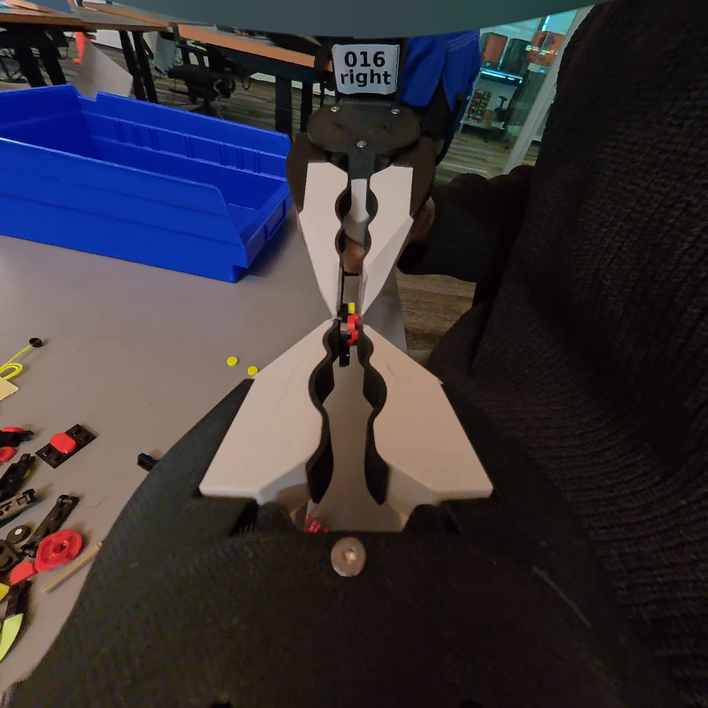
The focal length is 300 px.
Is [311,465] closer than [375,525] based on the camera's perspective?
Yes

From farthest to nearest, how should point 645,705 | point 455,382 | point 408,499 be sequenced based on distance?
point 455,382 > point 408,499 > point 645,705

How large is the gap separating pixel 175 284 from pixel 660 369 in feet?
1.215

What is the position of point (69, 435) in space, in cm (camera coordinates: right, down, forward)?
(-18.0, 5.2, 18.8)

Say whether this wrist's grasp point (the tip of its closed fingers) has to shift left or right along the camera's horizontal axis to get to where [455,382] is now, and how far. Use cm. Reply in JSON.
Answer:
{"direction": "right", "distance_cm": 8.3}

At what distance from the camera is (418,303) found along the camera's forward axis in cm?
165.0

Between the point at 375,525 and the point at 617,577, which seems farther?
the point at 375,525

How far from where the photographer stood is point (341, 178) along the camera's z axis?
6.91 inches

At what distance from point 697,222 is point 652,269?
2.0 cm

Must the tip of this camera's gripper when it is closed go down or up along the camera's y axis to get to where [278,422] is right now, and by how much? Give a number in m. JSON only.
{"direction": "down", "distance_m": 0.033}

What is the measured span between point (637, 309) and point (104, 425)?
1.007 feet

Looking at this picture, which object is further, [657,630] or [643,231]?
[643,231]

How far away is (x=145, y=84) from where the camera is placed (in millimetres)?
2954

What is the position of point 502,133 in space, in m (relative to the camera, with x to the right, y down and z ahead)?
(2.238, -3.314, 4.468)

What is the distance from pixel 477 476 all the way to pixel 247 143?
48.2 cm

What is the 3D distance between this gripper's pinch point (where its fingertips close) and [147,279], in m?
0.270

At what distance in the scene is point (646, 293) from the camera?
5.00 inches

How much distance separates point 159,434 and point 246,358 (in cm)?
8.5

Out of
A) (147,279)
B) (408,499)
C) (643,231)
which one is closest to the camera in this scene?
(408,499)

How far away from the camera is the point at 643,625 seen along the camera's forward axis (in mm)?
107

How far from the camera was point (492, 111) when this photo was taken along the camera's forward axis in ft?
14.618

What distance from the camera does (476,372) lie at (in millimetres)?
241

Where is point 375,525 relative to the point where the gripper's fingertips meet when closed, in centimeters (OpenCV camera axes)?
(1.3, 12.1, 3.2)

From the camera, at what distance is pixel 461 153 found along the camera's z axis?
3997mm

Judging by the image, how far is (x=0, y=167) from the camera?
25.1 centimetres

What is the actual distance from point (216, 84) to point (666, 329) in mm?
3684

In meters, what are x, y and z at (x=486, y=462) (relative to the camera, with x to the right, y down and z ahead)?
(0.031, 0.026, 0.070)
